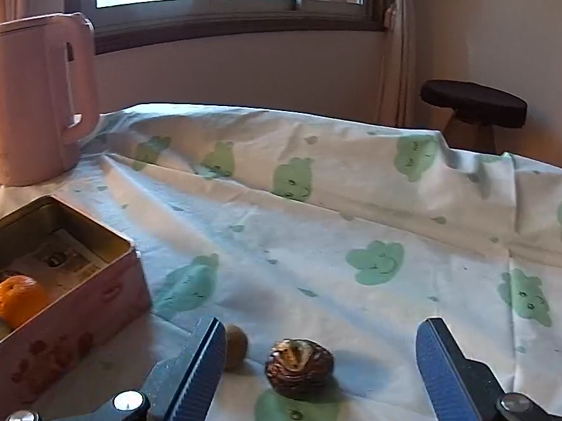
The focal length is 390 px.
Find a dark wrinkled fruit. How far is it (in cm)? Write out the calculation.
Pixel: (298, 365)
Endpoints: (267, 358), (329, 378)
Size in the image = √((329 − 267)² + (378 − 358)²) = 65 px
Real size ≈ 3.5 cm
Depth = focal length × real size / size in the image = 390 × 3.5 / 65 = 21.0 cm
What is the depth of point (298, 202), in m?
0.369
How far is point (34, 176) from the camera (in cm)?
40.1
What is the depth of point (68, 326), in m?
0.187
